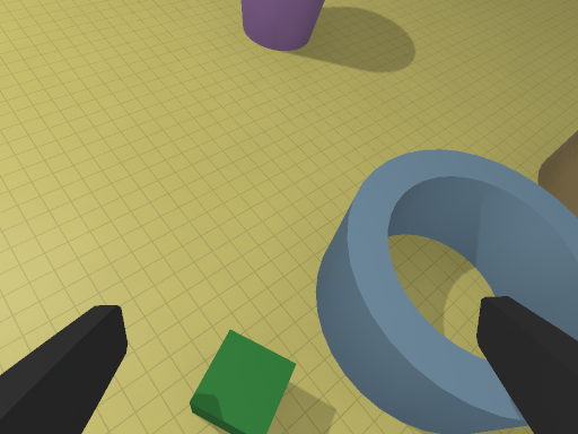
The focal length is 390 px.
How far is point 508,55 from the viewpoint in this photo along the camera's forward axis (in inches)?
12.54

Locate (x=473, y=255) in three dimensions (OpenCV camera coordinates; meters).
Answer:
(0.093, 0.020, 0.194)

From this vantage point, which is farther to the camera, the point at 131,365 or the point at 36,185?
the point at 36,185

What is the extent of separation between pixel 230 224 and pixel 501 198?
0.398ft

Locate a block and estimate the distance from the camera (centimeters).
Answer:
(242, 387), 12.4 centimeters

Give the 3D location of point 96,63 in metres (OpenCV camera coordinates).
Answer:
(-0.115, -0.091, 0.230)

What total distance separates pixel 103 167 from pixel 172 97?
0.062 m

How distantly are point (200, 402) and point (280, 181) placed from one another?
0.117m

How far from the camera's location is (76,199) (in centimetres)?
17.9

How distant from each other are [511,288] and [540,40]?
0.914 feet

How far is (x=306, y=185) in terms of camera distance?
0.678 ft

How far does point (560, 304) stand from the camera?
15.1 cm

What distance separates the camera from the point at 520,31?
34.6cm

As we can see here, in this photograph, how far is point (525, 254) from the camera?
16.9cm

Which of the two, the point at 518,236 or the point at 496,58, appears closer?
the point at 518,236

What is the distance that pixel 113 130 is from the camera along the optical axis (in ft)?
0.672

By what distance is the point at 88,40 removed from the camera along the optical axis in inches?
9.46

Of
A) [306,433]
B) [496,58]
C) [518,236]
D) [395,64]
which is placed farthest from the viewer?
[496,58]
